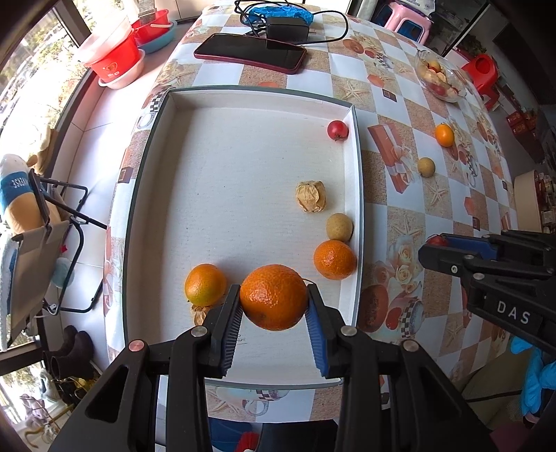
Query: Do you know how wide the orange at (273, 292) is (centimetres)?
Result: 3.4 centimetres
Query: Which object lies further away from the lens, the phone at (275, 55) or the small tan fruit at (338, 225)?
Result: the phone
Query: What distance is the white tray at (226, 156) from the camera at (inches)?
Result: 8.1 inches
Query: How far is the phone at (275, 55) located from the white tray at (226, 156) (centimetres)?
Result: 18.6 centimetres
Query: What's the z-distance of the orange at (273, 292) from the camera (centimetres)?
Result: 9.8 centimetres
